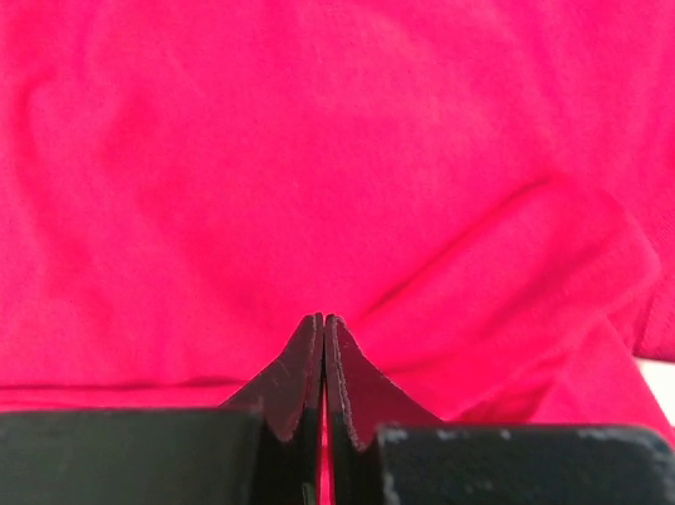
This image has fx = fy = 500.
> For point (x=531, y=315) and point (x=290, y=361), which is farther from the camera?
point (x=531, y=315)
> Q: distance between point (x=64, y=219) and point (x=531, y=315) (meters)?
0.182
> If I'm looking through this camera, how far away is point (x=87, y=318) (meters)?
0.194
> what depth is point (x=214, y=14) at
[meters]
0.179
> Estimate the distance between the camera and point (x=64, y=219). [meters]
0.186
